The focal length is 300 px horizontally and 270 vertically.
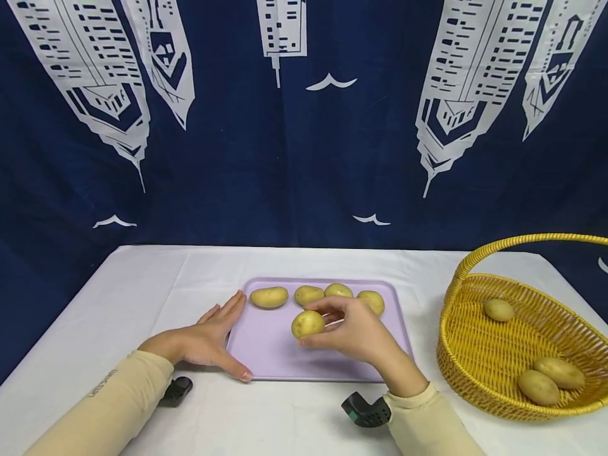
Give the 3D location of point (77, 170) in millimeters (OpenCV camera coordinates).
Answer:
(-402, -113, 561)

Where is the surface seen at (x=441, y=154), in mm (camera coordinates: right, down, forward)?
(245, -145, 524)

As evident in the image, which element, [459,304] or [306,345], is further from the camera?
[459,304]

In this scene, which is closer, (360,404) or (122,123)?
(360,404)

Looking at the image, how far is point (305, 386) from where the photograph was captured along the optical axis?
44.5 cm

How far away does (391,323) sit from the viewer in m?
0.531

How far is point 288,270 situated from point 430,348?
315mm

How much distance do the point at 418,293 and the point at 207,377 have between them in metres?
0.409

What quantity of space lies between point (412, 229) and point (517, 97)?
33.1cm

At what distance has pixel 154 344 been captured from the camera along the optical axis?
40.5 centimetres

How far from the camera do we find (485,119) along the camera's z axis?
0.469m

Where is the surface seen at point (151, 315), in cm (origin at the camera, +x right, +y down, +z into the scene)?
(-27.3, 17.6, 56.0)

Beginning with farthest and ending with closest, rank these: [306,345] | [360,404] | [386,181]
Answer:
[386,181], [306,345], [360,404]

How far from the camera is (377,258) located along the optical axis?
2.260ft

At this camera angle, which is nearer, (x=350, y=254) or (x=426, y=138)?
(x=426, y=138)

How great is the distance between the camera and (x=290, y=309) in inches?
22.37

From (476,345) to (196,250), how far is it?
0.594 m

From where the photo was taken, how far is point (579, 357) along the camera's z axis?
18.12 inches

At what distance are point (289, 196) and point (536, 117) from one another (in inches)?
17.38

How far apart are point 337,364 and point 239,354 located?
156 mm

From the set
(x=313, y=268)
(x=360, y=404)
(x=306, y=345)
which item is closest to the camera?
(x=360, y=404)

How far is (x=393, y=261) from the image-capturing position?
67.8 cm

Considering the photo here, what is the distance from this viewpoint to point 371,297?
21.30 inches
